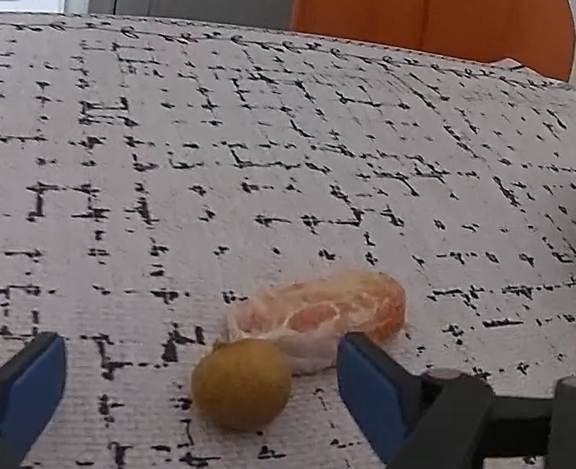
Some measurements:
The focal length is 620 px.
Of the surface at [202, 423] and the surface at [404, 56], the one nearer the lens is the surface at [202, 423].
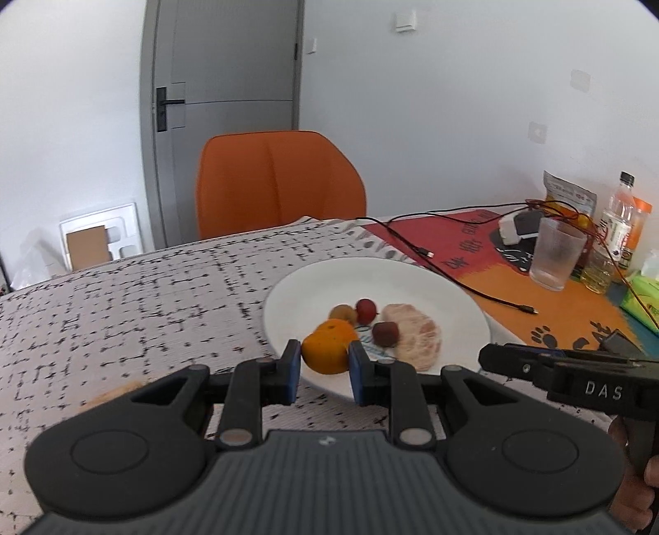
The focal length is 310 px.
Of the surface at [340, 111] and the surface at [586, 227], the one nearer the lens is the surface at [586, 227].
